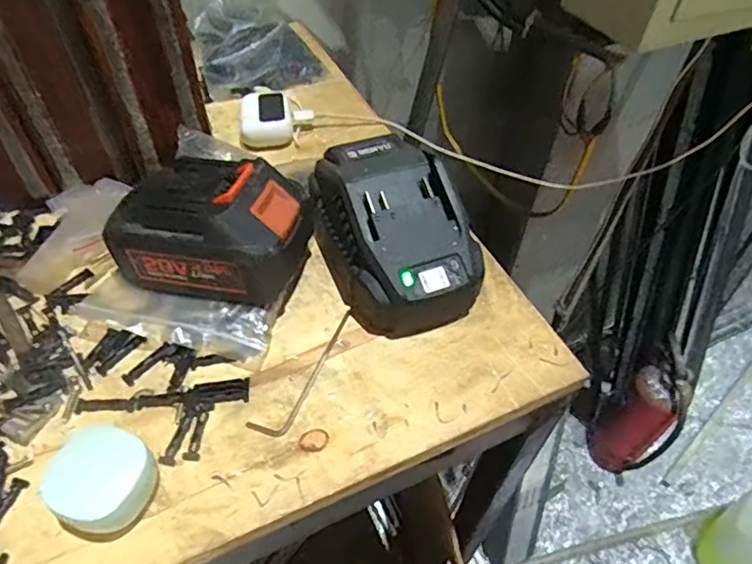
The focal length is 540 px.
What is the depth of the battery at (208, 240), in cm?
33.4
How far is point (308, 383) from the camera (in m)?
0.32
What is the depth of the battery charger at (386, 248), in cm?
35.2
